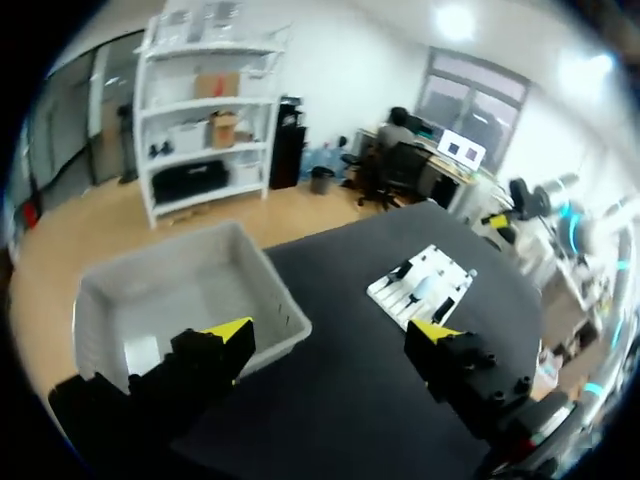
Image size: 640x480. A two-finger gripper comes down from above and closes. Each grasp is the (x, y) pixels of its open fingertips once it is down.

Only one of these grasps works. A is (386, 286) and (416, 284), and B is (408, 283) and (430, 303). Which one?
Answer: B

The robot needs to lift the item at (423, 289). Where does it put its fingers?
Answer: [[410, 285], [428, 299]]

